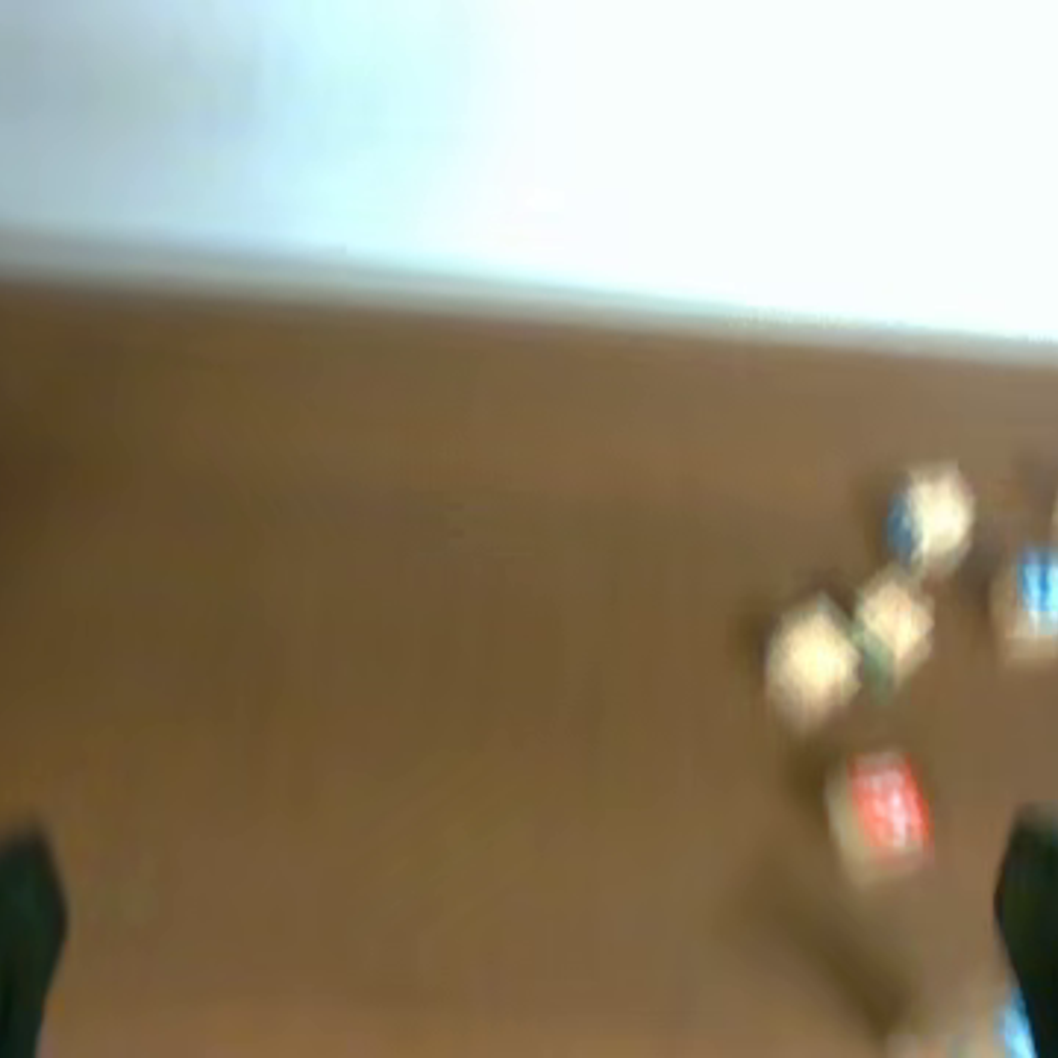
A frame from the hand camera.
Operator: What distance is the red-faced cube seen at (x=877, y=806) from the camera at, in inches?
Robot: It's about 16.4 inches away.
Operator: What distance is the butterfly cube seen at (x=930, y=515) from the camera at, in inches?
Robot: It's about 19.8 inches away.
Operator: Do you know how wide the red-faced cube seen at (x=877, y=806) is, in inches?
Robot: About 1.6 inches, judging by the image.
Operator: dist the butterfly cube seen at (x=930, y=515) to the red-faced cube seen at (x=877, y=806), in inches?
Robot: About 6.6 inches, straight-line.
